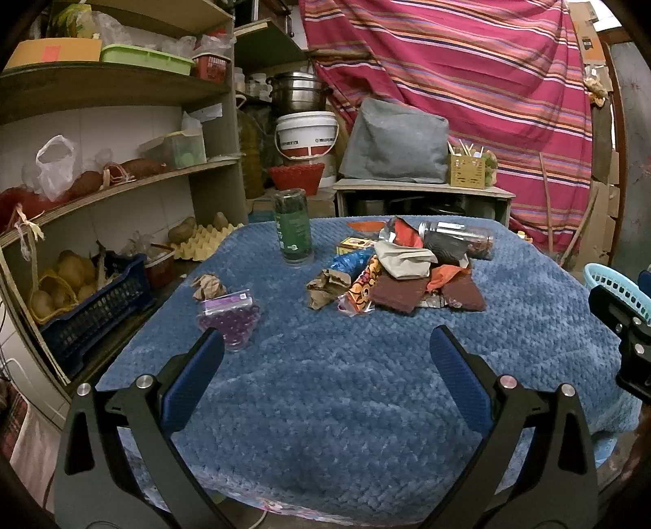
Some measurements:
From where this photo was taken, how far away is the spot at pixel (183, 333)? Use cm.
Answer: 27.8 cm.
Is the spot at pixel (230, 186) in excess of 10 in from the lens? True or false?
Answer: True.
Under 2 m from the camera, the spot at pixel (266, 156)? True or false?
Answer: True.
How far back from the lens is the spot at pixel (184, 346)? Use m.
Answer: 0.254 m.
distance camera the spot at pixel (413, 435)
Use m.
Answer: 0.149 m.
